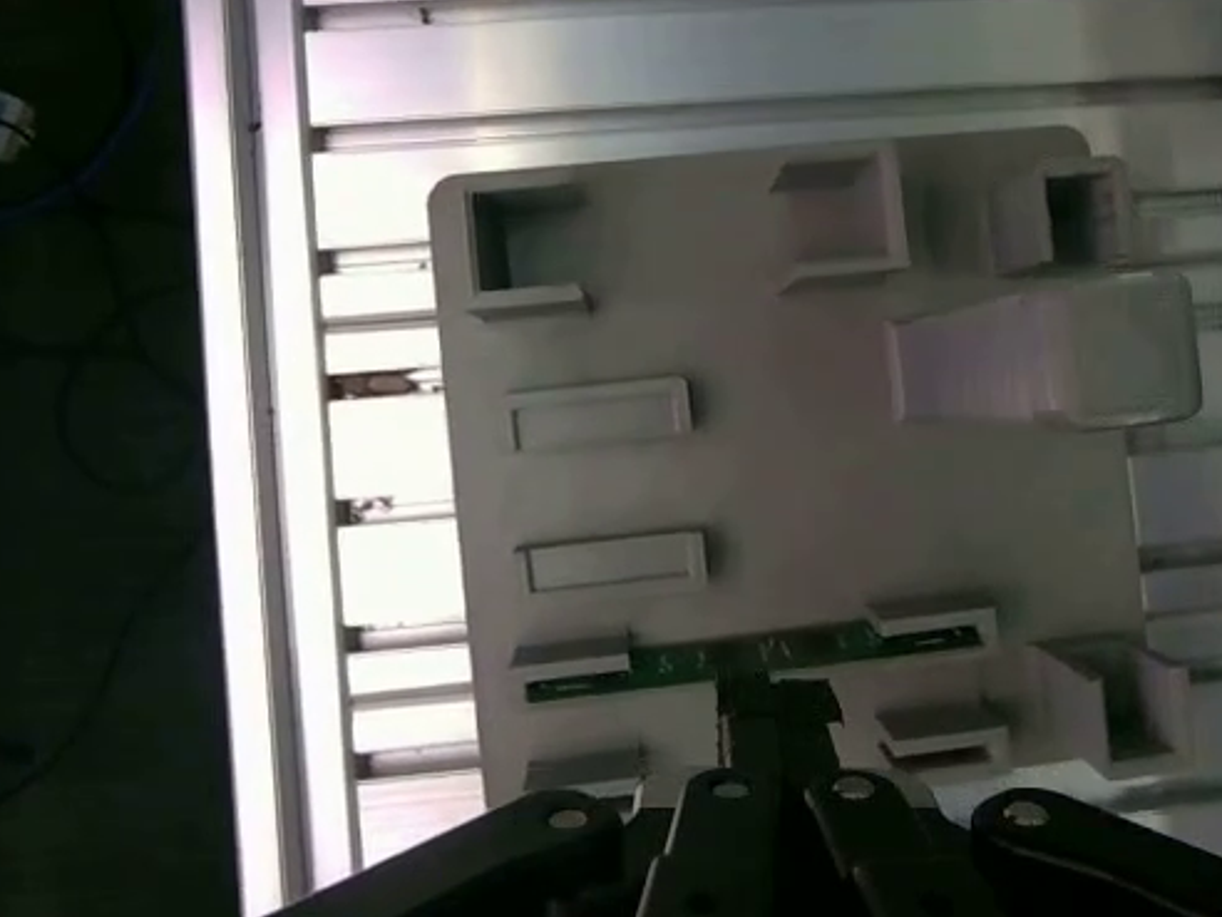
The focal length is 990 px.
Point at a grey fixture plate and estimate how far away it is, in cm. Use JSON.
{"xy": [791, 456], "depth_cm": 31.4}
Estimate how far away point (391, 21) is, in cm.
32.0
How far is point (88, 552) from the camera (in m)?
1.073
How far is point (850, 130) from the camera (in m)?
0.329
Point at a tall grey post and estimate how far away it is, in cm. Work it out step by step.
Pixel: (1044, 354)
Edges: (1041, 290), (1048, 424)
Apparent size = sqrt((1048 - 1041)^2 + (424 - 290)^2) = 134 px
Real size ≈ 2.5 cm
Depth = focal length * real size / apparent size = 990 * 2.5 / 134 = 18.5 cm
